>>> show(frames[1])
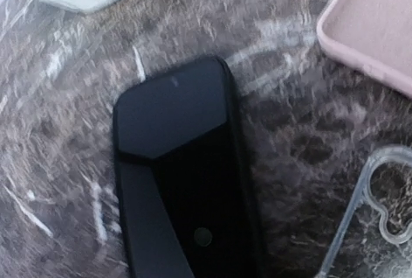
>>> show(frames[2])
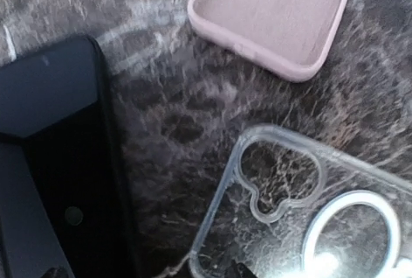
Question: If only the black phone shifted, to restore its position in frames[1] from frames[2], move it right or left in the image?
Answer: right

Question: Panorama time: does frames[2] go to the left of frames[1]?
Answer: no

